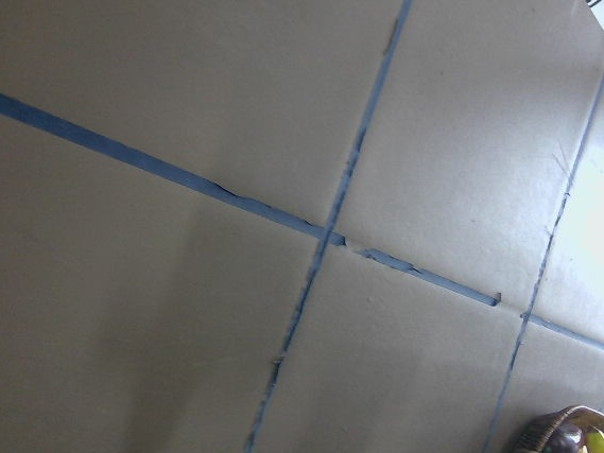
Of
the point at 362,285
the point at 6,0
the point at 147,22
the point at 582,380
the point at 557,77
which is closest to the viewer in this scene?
the point at 6,0

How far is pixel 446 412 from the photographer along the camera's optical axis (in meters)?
0.58

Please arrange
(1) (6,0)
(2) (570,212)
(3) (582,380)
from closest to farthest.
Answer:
(1) (6,0) < (2) (570,212) < (3) (582,380)

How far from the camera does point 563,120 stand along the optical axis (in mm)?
636

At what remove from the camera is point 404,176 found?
1.517ft

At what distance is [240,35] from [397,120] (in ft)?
0.56

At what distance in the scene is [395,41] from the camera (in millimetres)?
425

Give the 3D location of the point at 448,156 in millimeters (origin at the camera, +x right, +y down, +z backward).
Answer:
(147, -71, -498)

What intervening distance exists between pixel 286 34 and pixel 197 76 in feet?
0.26

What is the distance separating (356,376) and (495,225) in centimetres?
24.9

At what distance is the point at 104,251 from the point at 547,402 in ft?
2.33

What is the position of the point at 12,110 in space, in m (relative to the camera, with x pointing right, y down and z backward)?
(-0.153, -0.061, -0.259)

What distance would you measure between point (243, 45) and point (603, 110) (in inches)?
23.64

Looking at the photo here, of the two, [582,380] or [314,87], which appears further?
[582,380]

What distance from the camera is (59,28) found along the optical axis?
0.27 metres

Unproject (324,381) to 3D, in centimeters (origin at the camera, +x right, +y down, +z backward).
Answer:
(2.0, 13.8, -43.9)

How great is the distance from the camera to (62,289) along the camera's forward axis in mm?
289

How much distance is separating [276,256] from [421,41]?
9.37 inches

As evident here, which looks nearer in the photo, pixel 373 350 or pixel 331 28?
pixel 331 28

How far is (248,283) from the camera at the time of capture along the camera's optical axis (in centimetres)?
37.2

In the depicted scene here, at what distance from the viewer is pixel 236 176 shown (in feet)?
1.15

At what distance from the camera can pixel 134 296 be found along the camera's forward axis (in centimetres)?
31.7

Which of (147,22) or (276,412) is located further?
(276,412)
